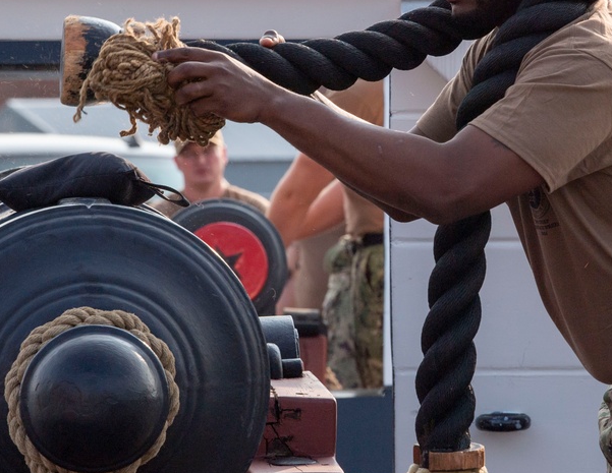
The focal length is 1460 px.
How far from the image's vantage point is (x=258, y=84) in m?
2.42

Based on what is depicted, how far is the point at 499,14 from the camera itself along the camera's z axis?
2.73m

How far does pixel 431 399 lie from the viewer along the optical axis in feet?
8.92

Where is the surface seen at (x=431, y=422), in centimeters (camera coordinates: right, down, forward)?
(23, 35, 272)

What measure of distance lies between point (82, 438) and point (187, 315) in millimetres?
303

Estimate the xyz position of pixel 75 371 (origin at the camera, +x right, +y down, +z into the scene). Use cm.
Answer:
(-34, 20, 216)

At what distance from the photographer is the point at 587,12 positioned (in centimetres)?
258

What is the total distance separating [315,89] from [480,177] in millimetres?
526

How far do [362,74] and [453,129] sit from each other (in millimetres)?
215

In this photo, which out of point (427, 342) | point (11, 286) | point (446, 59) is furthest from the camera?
point (446, 59)

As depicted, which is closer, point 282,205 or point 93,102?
point 93,102

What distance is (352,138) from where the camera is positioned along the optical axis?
2402 mm

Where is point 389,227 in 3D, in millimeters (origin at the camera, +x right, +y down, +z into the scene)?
(225, -25, 3926)

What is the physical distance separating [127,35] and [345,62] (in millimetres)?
525

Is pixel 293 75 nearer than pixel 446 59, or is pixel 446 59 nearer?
pixel 293 75

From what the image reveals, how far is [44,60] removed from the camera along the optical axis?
3.93 metres

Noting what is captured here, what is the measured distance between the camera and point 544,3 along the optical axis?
101 inches

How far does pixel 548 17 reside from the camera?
2540 mm

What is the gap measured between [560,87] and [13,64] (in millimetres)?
1982

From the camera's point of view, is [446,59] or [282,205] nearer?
[446,59]

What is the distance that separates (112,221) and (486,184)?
0.62 meters

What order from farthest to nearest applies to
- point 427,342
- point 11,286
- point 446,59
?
1. point 446,59
2. point 427,342
3. point 11,286

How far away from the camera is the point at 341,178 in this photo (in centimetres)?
247
